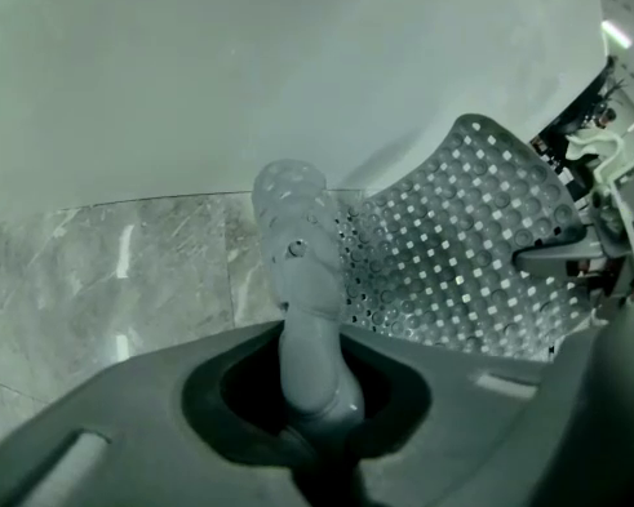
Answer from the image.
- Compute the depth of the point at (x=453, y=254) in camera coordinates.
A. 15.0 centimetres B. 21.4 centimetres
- B
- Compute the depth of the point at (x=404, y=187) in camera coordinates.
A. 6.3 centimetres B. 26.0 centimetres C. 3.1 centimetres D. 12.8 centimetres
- B
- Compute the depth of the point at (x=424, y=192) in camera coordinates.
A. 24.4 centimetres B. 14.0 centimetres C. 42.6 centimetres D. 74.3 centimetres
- A
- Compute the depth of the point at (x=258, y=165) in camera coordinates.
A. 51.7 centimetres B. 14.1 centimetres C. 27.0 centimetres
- C
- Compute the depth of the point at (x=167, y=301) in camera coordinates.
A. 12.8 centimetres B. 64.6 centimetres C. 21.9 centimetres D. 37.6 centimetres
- C
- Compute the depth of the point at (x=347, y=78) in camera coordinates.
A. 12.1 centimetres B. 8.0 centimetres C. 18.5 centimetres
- C
